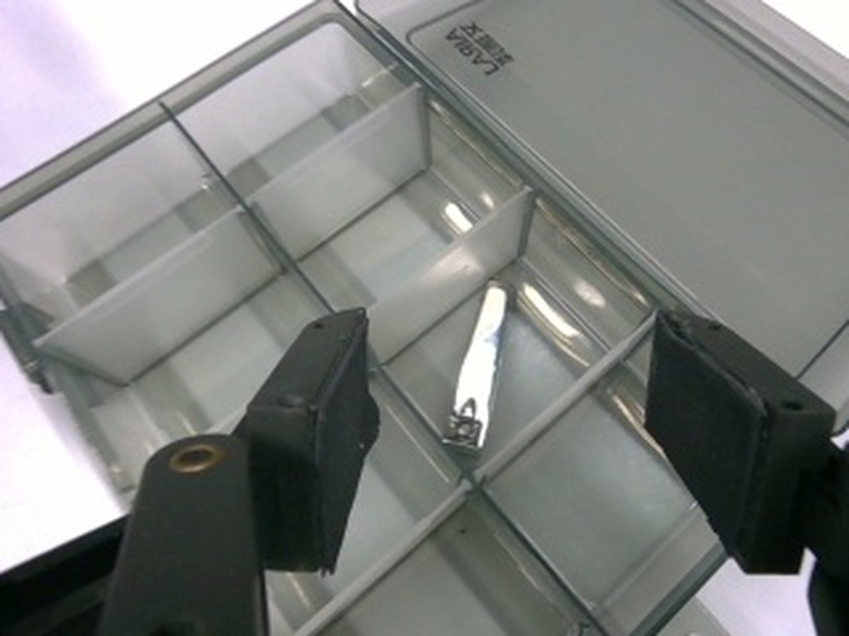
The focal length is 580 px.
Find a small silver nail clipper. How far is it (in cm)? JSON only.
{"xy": [478, 364], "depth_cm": 18.0}
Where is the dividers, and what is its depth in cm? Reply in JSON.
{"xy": [165, 311], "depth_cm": 16.8}
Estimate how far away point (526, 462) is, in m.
0.171
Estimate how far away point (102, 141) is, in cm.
16.9
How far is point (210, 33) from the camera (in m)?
0.235
